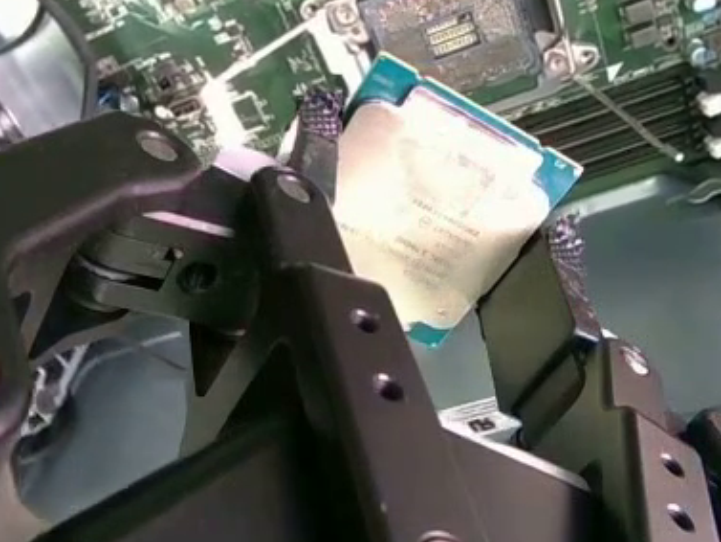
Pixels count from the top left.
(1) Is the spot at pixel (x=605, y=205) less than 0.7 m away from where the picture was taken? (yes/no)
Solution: Yes.
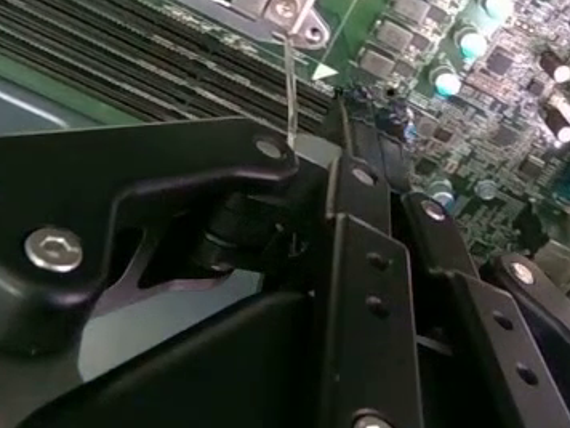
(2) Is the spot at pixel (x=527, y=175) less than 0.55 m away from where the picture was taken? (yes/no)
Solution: Yes.
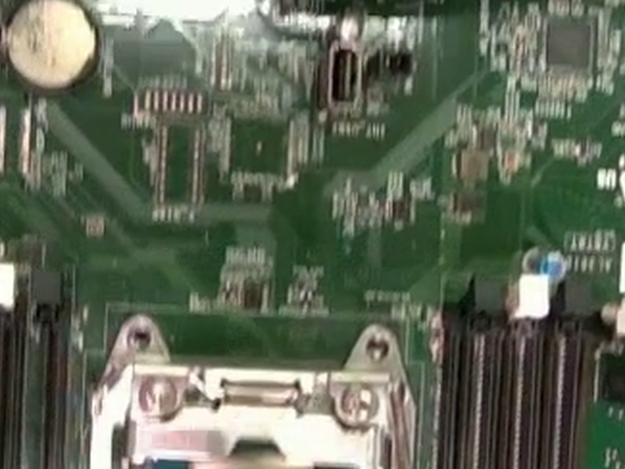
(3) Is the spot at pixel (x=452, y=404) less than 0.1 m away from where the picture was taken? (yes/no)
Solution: No.
